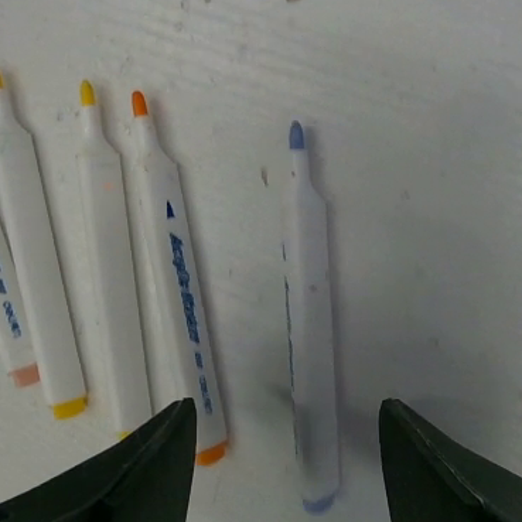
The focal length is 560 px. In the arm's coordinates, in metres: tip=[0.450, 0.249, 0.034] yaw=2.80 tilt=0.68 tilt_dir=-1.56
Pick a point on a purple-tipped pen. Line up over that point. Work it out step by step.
Purple-tipped pen: at (307, 320)
Spot straight below the gripper: (300, 365)
Gap right in the image ≈ 0.003 m
Gap up in the image ≈ 0.014 m
Image right, in the arm's axes = (cos(yaw), sin(yaw)) = (cos(2.80), sin(2.80)) = (-0.942, 0.335)
Image up, in the arm's axes = (-sin(yaw), cos(yaw)) = (-0.335, -0.942)
Move = gap right * image right + gap up * image up = 0.003 * (-0.942, 0.335) + 0.014 * (-0.335, -0.942) = (-0.008, -0.012) m
Goal = tip + move = (0.450, 0.249) + (-0.008, -0.012) = (0.442, 0.237) m
Distance to move = sqrt((-0.008)^2 + (-0.012)^2) = 0.014 m
Lined up before the move (within 0.02 m)? 0.014 < 0.02, so yes
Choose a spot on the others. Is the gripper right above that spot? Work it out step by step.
Others: at (13, 236)
Spot straight below the gripper: (300, 365)
Gap right in the image ≈ -0.090 m
Gap up in the image ≈ 0.036 m
Image right, in the arm's axes = (cos(yaw), sin(yaw)) = (cos(2.80), sin(2.80)) = (-0.942, 0.335)
Image up, in the arm's axes = (-sin(yaw), cos(yaw)) = (-0.335, -0.942)
Move = gap right * image right + gap up * image up = -0.090 * (-0.942, 0.335) + 0.036 * (-0.335, -0.942) = (0.073, -0.064) m
Goal = tip + move = (0.450, 0.249) + (0.073, -0.064) = (0.523, 0.185) m
Distance to move = sqrt(0.073^2 + (-0.064)^2) = 0.097 m
Lined up (within 0.02 m)? 0.097 >= 0.02, so no
